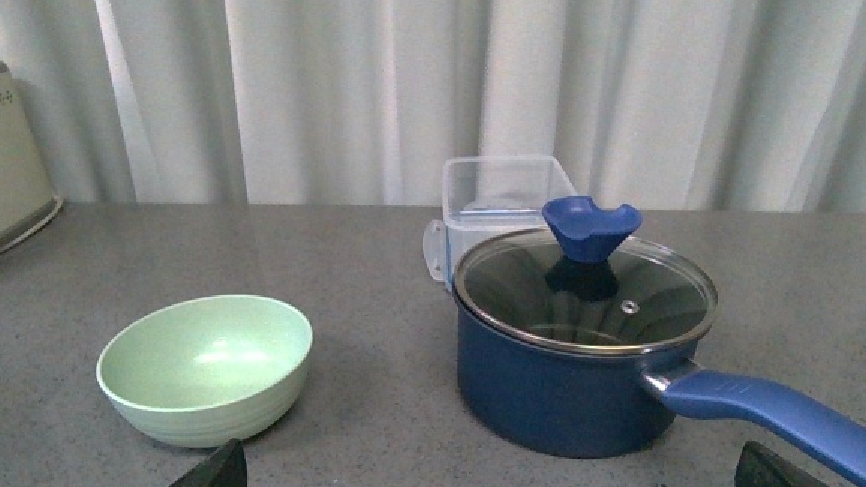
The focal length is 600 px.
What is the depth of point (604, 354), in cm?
32.0
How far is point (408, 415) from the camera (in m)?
0.409
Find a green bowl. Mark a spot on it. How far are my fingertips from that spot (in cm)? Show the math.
Where the fingertips would meet: at (477, 455), depth: about 10.0 cm
Green bowl: at (206, 370), depth: about 43.4 cm
Ahead = object depth - fingertip depth = 43.4 - 10.0 = 33.4 cm
Right of the fingertips: about -17.2 cm
Down from the fingertips: about 1.3 cm
Distance = sqrt(ahead^2 + right^2 + down^2) = sqrt(33.4^2 + (-17.2)^2 + 1.3^2) = 37.6 cm
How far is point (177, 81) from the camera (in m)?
0.697
